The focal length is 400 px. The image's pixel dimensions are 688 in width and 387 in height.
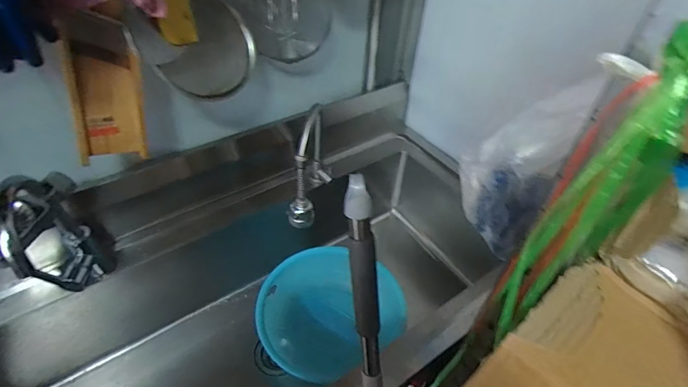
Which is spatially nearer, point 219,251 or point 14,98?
point 14,98

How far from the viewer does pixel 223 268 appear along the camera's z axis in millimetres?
1037

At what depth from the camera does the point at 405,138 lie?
1.149 m

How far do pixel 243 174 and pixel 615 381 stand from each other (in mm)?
1043

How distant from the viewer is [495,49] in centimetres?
86.1

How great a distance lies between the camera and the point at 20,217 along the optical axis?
1.877 ft

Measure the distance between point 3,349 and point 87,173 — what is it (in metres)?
0.400

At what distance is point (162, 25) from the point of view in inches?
23.13

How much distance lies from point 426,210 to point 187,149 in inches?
26.93

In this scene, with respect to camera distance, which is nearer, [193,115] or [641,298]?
[641,298]

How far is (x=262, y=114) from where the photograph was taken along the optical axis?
94.9 cm

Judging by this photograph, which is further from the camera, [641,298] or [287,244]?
[287,244]

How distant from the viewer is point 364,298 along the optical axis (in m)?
0.502

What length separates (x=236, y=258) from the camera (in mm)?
1047

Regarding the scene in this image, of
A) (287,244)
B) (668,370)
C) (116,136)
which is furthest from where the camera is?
(287,244)

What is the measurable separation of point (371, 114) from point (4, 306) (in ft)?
3.055

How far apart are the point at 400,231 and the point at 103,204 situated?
2.746 feet

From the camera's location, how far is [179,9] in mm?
599

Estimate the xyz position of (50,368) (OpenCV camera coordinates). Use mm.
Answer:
(-630, 377, 858)

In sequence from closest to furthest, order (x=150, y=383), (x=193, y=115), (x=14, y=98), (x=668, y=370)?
(x=668, y=370) → (x=14, y=98) → (x=193, y=115) → (x=150, y=383)

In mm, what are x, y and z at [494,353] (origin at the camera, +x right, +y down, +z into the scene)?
(128, 136, 339)

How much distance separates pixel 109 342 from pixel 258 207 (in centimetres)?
45.4

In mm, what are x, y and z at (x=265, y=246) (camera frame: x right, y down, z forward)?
(-213, 144, 1079)
